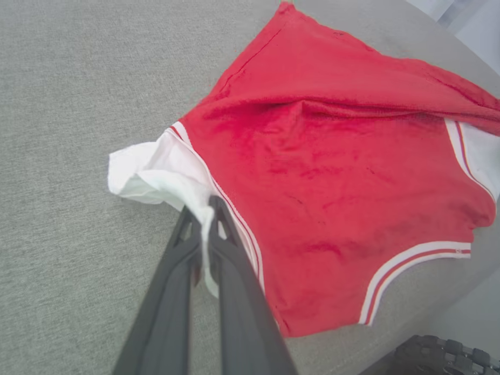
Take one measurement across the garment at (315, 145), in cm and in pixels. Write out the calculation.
Physical size: about 27.4 cm
Edge pixels: (226, 71), (449, 257)
Size in pixels = sqrt((449 - 226)^2 + (257 - 71)^2) = 290 px
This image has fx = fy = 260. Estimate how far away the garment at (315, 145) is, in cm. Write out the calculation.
Distance from the camera = focal length * physical size / size in pixels = 260 * 27.4 / 290 = 24.6 cm
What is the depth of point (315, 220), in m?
0.206
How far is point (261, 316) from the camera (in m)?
0.060
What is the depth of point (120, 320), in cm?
16.0
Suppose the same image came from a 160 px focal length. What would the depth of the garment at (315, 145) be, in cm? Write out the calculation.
Distance from the camera = focal length * physical size / size in pixels = 160 * 27.4 / 290 = 15.1 cm
